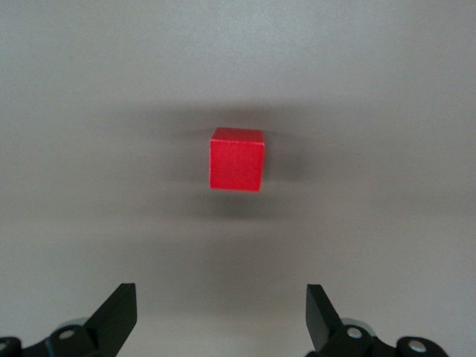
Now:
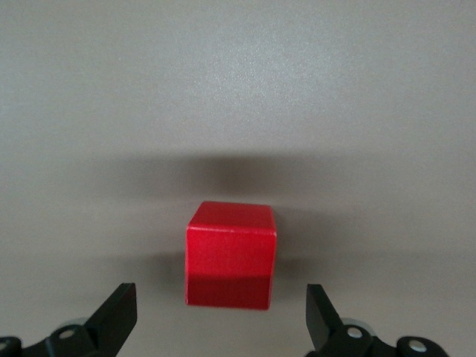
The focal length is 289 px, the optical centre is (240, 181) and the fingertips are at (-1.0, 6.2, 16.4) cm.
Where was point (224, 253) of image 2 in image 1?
[233, 155]
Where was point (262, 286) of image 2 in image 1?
[256, 176]
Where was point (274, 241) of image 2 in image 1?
[262, 148]
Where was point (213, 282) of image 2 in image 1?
[225, 173]
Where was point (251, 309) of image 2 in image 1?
[249, 190]
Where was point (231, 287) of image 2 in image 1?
[237, 176]
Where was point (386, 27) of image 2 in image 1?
out of view
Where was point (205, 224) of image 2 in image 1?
[221, 138]
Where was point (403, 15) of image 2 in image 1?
out of view
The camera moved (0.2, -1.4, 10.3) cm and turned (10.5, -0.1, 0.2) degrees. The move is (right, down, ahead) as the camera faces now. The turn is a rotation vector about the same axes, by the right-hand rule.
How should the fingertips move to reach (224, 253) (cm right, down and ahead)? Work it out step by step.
In image 1: (233, 155)
Lens distortion: small
Without the rotation = (233, 155) rotated by (-10.5, 0.1, -0.2) degrees = (234, 208)
Shift in y = 208 − 253 = -45 px
Pixels from centre = 208 − 181 = 27 px
Depth = (focal length × move down − pixels from centre × move ahead) ÷ shift = (289 × (-1.4) − 27 × 10.3) ÷ (-45) = (-404.6 − 278.1) ÷ (-45) = -682.7 ÷ (-45) = 15.2 cm
Right of the camera = (x − centre x) × depth ÷ focal length = (224 − 240) × 15.2 ÷ 289 = -0.8 cm
Down from the camera = (y − centre y) × depth ÷ focal length = (253 − 181) × 15.2 ÷ 289 = 3.8 cm
Offset = (right, down, depth) − fingertips = (-0.8, 3.8, 15.2) − (-1.0, 6.2, 16.4) = (0.2, -2.4, -1.2) cm
Between the fingers? no
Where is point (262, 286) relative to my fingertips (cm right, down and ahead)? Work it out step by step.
In image 1: (256, 176)
Lens distortion: small
Without the rotation = (256, 176) rotated by (-10.5, 0.1, -0.2) degrees = (257, 229)
Shift in y = 229 − 286 = -57 px
Pixels from centre = 229 − 181 = 48 px
Depth = (focal length × move down − pixels from centre × move ahead) ÷ shift = (289 × (-1.4) − 48 × 10.3) ÷ (-57) = (-404.6 − 494.4) ÷ (-57) = -899 ÷ (-57) = 15.8 cm
Right of the camera = (x − centre x) × depth ÷ focal length = (262 − 240) × 15.8 ÷ 289 = 1.2 cm
Down from the camera = (y − centre y) × depth ÷ focal length = (286 − 181) × 15.8 ÷ 289 = 5.7 cm
Offset = (right, down, depth) − fingertips = (1.2, 5.7, 15.8) − (-1.0, 6.2, 16.4) = (2.2, -0.5, -0.6) cm
Between the fingers? maybe
